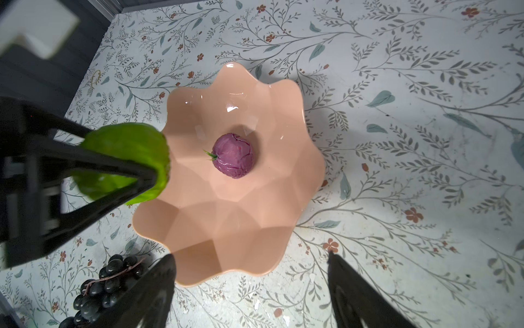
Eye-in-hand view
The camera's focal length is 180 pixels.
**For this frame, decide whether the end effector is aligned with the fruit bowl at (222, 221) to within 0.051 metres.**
No

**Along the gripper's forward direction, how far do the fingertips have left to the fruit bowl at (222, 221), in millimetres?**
Roughly 126 millimetres.

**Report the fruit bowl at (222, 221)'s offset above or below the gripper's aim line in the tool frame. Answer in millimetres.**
Move the gripper 94 millimetres down.

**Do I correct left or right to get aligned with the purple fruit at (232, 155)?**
Should be left.

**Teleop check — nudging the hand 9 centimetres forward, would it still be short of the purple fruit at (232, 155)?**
Yes

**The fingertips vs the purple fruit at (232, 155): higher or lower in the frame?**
The fingertips are lower in the frame.

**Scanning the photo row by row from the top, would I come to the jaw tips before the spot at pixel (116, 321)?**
Yes.

